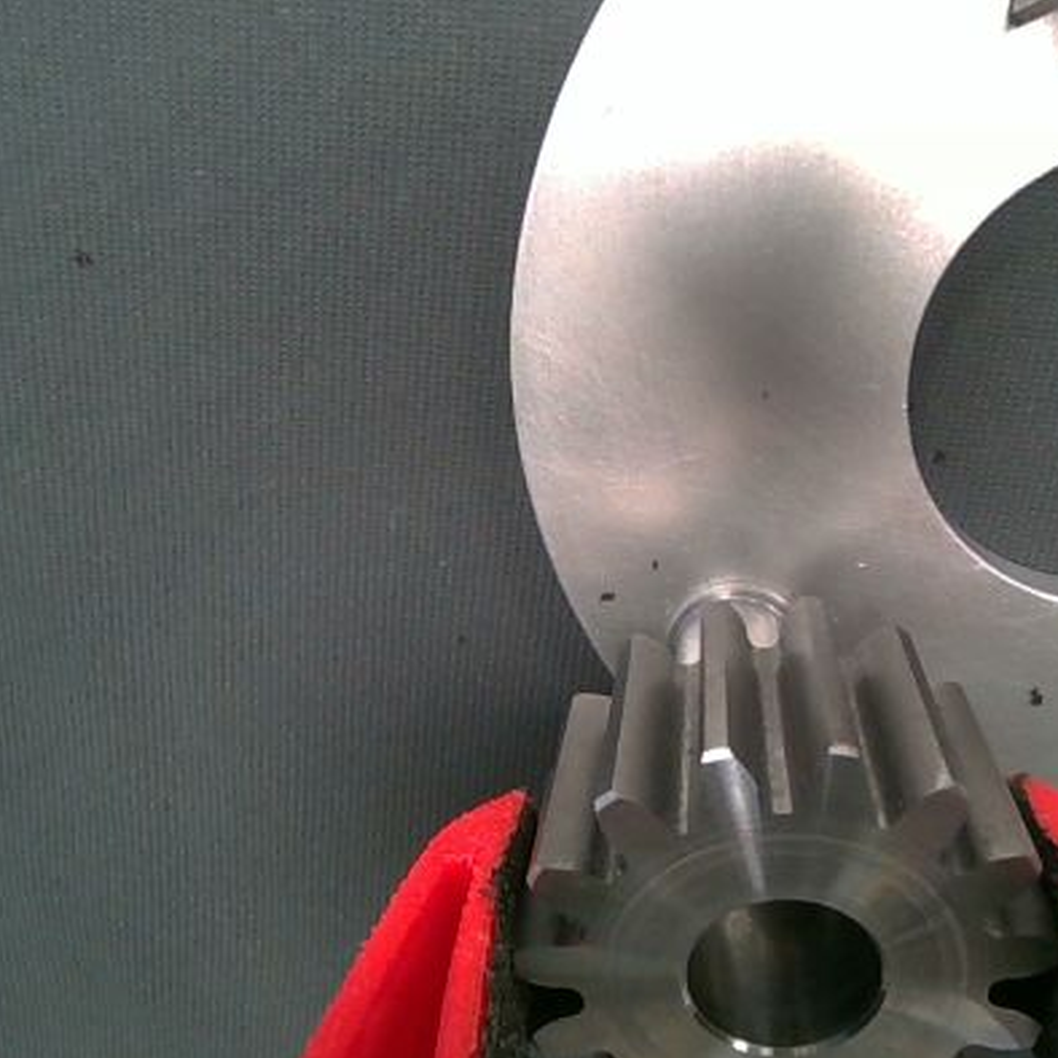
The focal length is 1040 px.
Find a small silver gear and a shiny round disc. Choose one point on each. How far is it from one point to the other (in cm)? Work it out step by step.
Small silver gear: pixel (780, 941), depth ≈ 8.7 cm
Shiny round disc: pixel (720, 312), depth ≈ 10.9 cm
Gap across the image ≈ 5.8 cm
Depth gap = 10.9 - 8.7 = 2.2 cm
Distance = sqrt(gap across the image^2 + depth gap^2) = sqrt(5.8^2 + 2.2^2) = 6.2 cm
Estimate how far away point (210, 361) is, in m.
0.121
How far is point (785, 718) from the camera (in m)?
0.084
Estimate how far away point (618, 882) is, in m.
0.078
